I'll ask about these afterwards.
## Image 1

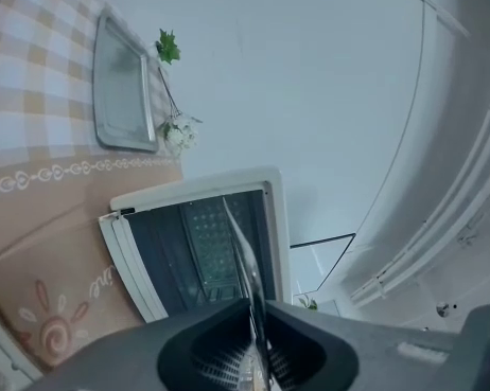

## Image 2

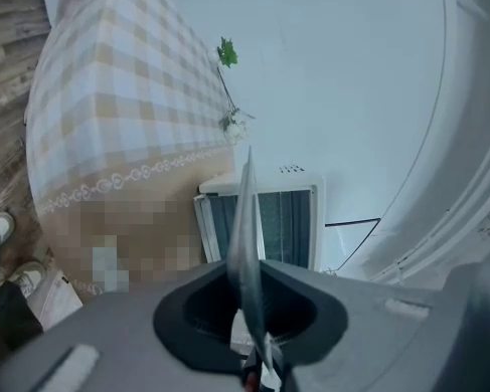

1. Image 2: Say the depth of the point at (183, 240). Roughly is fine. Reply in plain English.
The camera sees the point at (183, 240) at a depth of 277 millimetres.
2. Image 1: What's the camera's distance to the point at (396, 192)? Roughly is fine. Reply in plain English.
From the lens, the point at (396, 192) is about 1170 millimetres away.
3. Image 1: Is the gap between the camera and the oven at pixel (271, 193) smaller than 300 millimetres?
yes
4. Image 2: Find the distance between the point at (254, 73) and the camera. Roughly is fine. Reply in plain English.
Measured from the camera, the point at (254, 73) is 604 millimetres away.
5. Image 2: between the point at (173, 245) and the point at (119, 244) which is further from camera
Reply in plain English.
Checking the point at (173, 245) against the point at (119, 244), the farther from the camera turns out to be the point at (173, 245).
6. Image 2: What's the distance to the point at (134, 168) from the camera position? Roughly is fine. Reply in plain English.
Relative to the camera, the point at (134, 168) sits at a depth of 172 millimetres.
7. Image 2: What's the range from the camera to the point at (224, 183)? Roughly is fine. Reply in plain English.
The camera is separated from the point at (224, 183) by 295 millimetres.
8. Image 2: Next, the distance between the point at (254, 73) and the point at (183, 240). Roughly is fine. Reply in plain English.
A string stretched from the point at (254, 73) to the point at (183, 240) would measure 777 millimetres.
